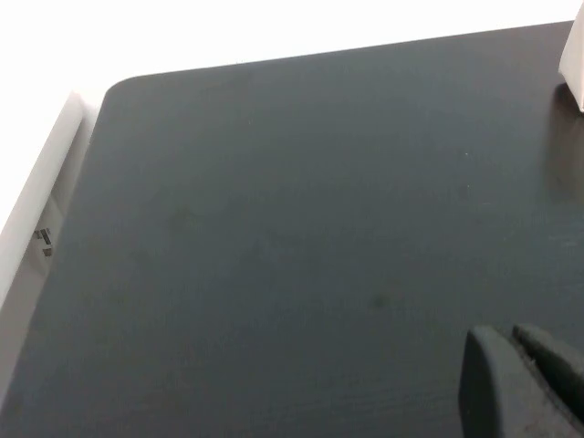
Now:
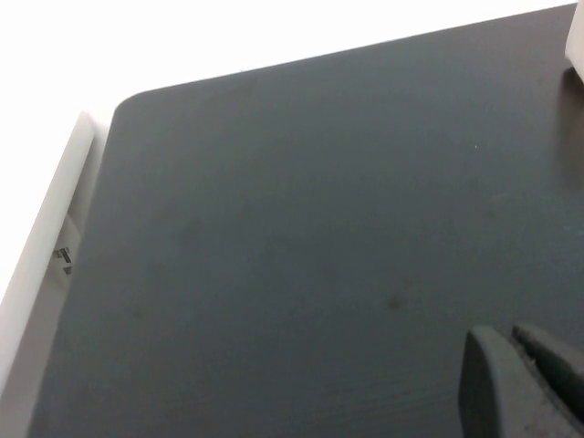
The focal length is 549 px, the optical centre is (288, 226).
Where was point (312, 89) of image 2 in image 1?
[307, 87]
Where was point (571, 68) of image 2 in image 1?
[564, 84]
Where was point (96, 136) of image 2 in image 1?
[85, 118]
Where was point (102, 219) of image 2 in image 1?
[87, 202]
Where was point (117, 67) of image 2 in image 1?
[111, 51]
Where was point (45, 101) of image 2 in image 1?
[34, 80]
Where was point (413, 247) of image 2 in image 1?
[401, 250]
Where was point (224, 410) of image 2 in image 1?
[203, 401]
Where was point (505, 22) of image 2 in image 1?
[501, 34]
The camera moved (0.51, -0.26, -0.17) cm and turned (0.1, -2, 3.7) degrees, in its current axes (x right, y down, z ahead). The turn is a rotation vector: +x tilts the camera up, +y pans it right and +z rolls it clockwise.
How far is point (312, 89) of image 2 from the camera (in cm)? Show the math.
Same point in image 1: (307, 87)
Lens distortion: small
With the camera's turn undone = (307, 87) rotated by (-0.1, 2, -3.7) degrees = (317, 86)
Disparity in x = 317 - 312 = 5 px, too small to triangulate
Estimated depth ~ 52.0 cm
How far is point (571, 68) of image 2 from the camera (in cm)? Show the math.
Same point in image 1: (564, 84)
Lens distortion: small
With the camera's turn undone = (564, 84) rotated by (-0.1, 2, -3.7) degrees = (578, 64)
Disparity in x = 578 - 571 = 7 px, too small to triangulate
Estimated depth ~ 46.0 cm
